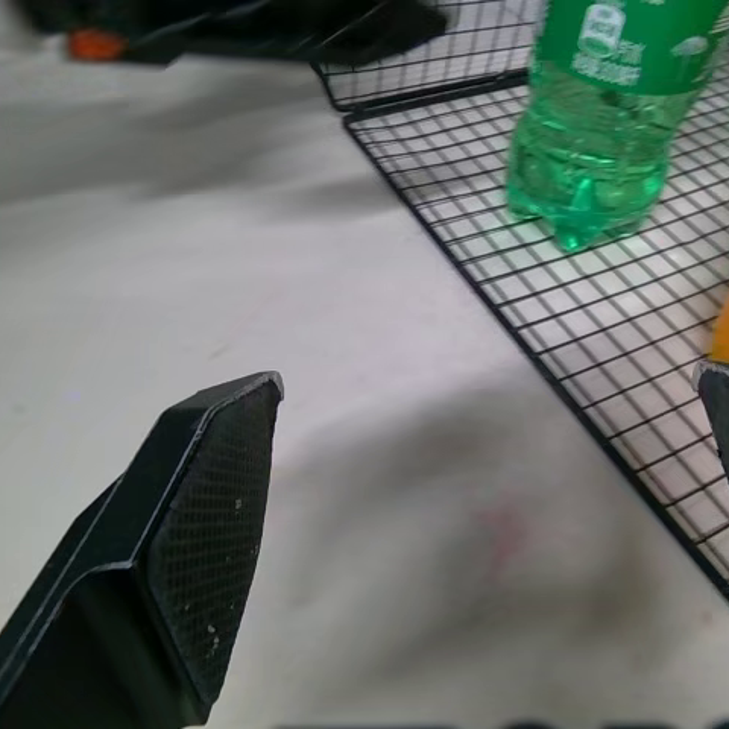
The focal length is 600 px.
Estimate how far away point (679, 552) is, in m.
0.165
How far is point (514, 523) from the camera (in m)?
0.166
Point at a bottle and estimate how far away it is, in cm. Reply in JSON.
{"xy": [621, 67], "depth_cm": 18.2}
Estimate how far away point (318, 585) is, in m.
0.150
